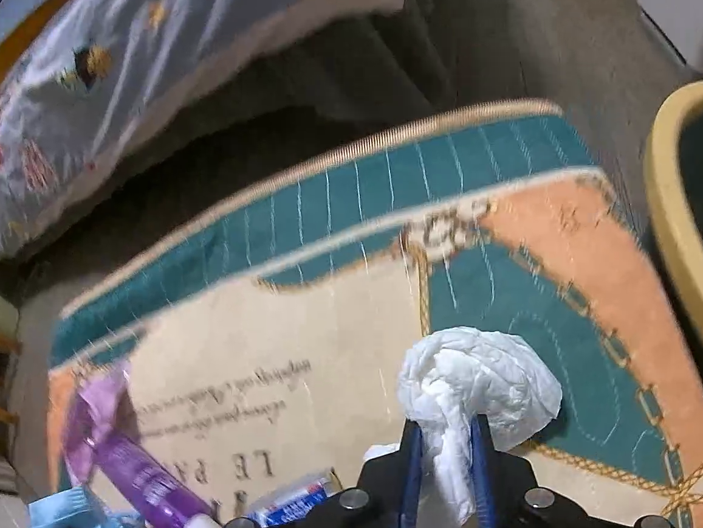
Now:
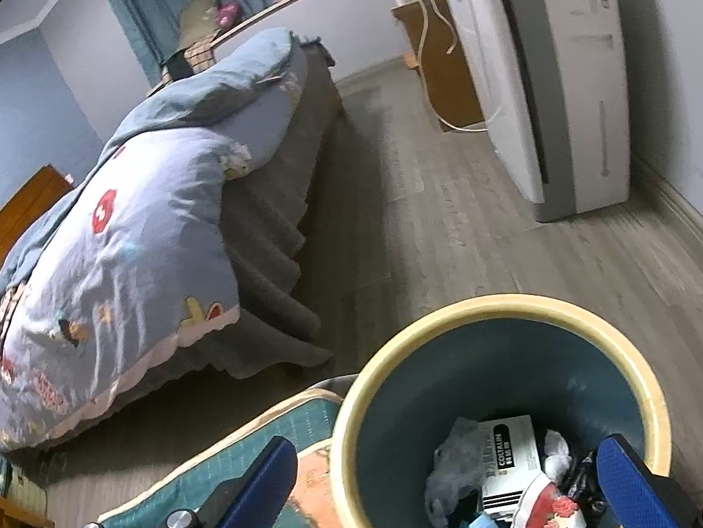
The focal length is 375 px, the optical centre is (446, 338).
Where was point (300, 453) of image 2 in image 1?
[542, 178]
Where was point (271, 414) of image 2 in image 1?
[470, 120]
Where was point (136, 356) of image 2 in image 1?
[187, 64]
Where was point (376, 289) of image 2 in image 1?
[504, 84]
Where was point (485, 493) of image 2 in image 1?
hidden
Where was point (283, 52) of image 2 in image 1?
out of view
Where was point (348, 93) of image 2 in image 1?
out of view
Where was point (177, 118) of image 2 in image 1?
out of view
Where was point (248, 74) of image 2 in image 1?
out of view
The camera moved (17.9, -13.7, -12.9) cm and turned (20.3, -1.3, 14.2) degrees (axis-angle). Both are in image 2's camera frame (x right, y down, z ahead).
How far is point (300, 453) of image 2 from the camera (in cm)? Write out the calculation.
Match in image 1: (542, 178)
Lens distortion: too large to triangulate
Estimated depth ≈ 32.8 cm
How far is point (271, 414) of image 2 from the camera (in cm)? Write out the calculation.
Match in image 1: (470, 120)
Lens distortion: too large to triangulate
Estimated depth ≈ 36.4 cm
